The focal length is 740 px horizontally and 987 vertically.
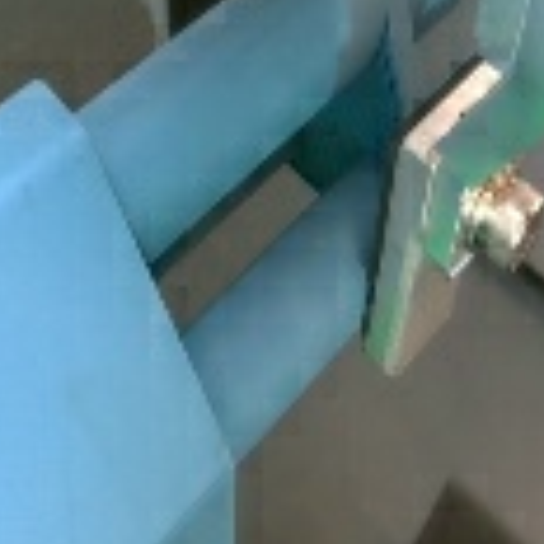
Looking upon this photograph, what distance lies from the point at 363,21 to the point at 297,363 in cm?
5.3

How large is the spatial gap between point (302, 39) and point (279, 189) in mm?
265

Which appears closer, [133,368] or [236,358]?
[133,368]

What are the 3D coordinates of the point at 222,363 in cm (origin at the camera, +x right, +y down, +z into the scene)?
(-0.9, 1.3, 13.7)

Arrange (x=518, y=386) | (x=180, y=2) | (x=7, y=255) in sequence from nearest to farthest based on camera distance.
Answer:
(x=7, y=255) < (x=180, y=2) < (x=518, y=386)

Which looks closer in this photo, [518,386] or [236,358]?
[236,358]

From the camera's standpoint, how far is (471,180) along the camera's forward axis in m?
0.126

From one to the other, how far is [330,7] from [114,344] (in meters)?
0.068

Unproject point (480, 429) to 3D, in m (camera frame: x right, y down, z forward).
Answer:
(0.099, 0.056, 0.349)

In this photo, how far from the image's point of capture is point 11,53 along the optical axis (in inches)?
13.95

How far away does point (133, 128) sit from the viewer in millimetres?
123

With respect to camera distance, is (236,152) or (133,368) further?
(236,152)

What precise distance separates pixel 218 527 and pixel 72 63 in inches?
11.32

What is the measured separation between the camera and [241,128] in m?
0.134

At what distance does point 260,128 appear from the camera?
0.137m

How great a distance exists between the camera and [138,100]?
12.6 centimetres

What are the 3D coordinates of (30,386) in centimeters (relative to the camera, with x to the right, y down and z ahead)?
(-3.5, 1.2, 10.5)

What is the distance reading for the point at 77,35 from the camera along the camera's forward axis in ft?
1.231

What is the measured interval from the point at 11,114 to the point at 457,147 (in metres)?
0.073

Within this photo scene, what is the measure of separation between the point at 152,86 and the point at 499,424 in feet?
0.886

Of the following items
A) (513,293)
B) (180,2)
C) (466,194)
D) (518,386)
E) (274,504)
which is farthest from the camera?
(513,293)

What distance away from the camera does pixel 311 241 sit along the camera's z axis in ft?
0.502

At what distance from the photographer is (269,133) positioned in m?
0.139
